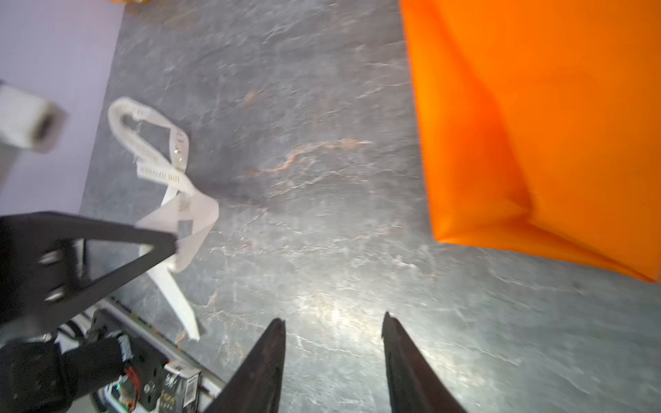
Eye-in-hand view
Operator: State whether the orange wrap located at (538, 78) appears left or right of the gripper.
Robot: Right.
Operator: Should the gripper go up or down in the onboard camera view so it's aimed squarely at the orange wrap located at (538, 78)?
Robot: Up.
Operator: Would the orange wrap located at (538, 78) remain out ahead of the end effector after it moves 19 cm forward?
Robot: Nope.
